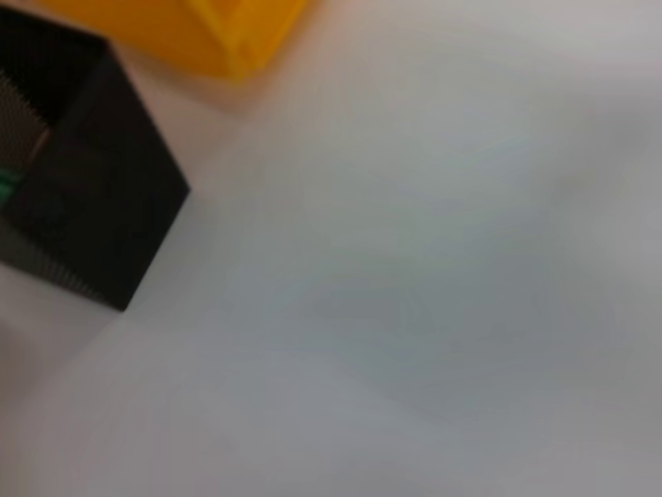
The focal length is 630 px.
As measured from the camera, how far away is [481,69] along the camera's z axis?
0.324 meters

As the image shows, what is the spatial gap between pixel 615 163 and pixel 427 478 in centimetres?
17.1

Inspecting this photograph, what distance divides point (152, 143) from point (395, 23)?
0.152 meters

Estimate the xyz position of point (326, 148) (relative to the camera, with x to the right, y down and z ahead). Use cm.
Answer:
(0.1, -5.1, 31.1)

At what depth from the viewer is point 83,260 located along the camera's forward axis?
240 mm

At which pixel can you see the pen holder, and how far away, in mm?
(84,207), 230 mm

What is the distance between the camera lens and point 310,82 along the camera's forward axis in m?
0.327

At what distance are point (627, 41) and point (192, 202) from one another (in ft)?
0.785

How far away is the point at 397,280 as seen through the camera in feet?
0.935

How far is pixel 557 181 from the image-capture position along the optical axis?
299 mm

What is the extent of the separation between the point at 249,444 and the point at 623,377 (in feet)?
0.520

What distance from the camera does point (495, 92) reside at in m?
0.318

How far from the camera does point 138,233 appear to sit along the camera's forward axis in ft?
0.895

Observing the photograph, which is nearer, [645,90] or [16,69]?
[16,69]

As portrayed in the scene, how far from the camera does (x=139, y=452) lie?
0.261 meters

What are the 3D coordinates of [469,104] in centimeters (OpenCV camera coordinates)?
(7.2, -7.3, 31.6)

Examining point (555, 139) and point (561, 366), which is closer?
point (561, 366)
